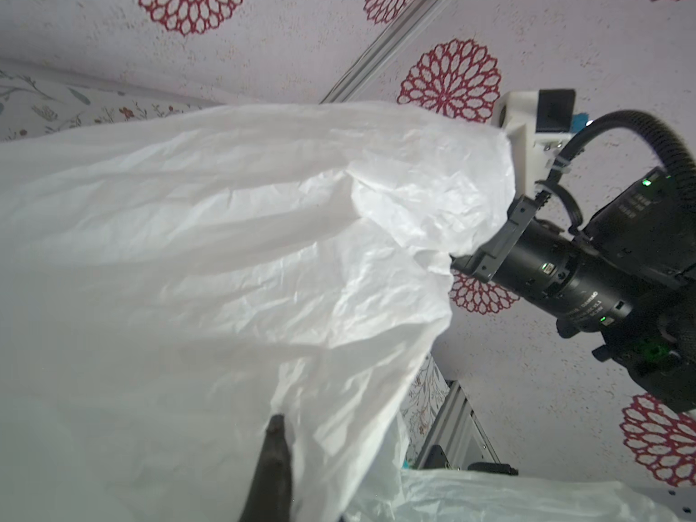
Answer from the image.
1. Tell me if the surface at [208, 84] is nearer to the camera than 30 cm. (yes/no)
No
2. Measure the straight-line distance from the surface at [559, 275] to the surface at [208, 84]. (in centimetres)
approx 61.5 cm
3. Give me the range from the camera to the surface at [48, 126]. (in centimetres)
Depth: 30.5 cm.
